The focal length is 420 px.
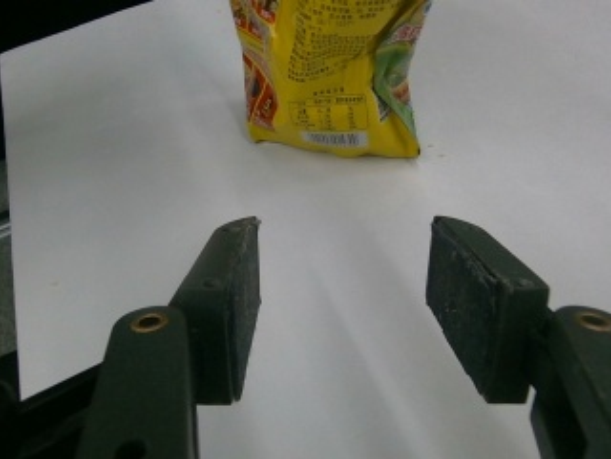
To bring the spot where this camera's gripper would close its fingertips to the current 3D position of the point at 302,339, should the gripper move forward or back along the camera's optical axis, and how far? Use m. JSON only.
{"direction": "forward", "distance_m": 0.060}

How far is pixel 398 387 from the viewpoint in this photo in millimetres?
156

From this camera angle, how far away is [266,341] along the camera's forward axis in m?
0.174

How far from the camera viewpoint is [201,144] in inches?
9.91

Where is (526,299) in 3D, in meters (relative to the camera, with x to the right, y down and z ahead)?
(0.037, 0.012, 0.069)

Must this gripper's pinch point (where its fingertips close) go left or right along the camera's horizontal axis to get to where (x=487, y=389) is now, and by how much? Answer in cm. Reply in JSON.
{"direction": "right", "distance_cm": 2.3}

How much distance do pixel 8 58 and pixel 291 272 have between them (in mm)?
320

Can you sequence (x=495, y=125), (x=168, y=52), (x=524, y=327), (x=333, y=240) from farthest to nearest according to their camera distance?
(x=168, y=52) > (x=495, y=125) > (x=333, y=240) > (x=524, y=327)

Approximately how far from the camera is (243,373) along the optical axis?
0.271ft

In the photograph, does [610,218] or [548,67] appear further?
[548,67]

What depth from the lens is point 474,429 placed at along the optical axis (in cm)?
14.4

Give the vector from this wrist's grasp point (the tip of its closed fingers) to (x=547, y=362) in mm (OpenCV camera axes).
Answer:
(28, 15, -46)

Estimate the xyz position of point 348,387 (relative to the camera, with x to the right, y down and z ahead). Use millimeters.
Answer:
(17, 60, 158)

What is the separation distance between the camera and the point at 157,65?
306 mm

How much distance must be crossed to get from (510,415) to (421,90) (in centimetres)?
18.6

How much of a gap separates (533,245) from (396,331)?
74 mm

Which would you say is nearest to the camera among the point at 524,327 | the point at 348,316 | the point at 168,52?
the point at 524,327

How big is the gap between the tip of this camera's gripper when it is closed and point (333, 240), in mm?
87

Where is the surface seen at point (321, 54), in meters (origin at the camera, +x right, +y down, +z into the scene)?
(0.007, -0.071, 0.169)

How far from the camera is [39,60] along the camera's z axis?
0.332 metres

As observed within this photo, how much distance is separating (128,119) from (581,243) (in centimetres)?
26.8

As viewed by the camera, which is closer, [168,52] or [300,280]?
[300,280]

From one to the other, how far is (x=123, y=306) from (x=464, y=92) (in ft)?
0.728

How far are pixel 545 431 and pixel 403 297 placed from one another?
0.112 metres

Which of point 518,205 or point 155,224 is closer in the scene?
point 518,205

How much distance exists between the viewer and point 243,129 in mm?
254

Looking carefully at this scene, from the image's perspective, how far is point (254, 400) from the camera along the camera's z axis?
0.527 feet
